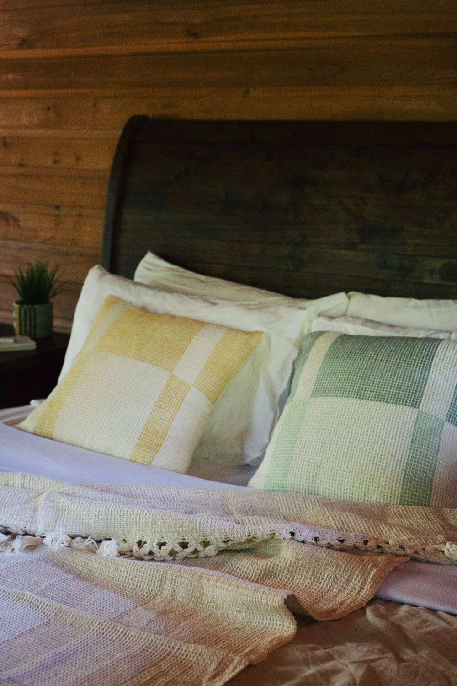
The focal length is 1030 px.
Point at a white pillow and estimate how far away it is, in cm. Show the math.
Pixel: (250, 383)
Opposite edges: (87, 276), (281, 401)
Span in pixels = sqrt((281 - 87)^2 + (401 - 276)^2) = 231 px
Real span: about 48.5 cm
Depth = focal length * real span / span in pixels = 1030 * 48.5 / 231 = 216.3 cm
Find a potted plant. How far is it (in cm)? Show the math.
Pixel: (35, 299)
Opposite edges: (30, 337), (39, 260)
Span in pixels = sqrt((39 - 30)^2 + (337 - 260)^2) = 78 px
Real span: about 20.1 cm
Depth = focal length * real span / span in pixels = 1030 * 20.1 / 78 = 265.4 cm
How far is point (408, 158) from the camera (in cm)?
228.5
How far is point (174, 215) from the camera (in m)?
2.534
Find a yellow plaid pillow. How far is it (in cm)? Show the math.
Pixel: (142, 386)
Opposite edges: (23, 429), (262, 332)
Span in pixels = sqrt((262 - 23)^2 + (429 - 332)^2) = 258 px
Real span: about 51.3 cm
Depth = focal length * real span / span in pixels = 1030 * 51.3 / 258 = 204.8 cm
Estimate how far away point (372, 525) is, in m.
1.665
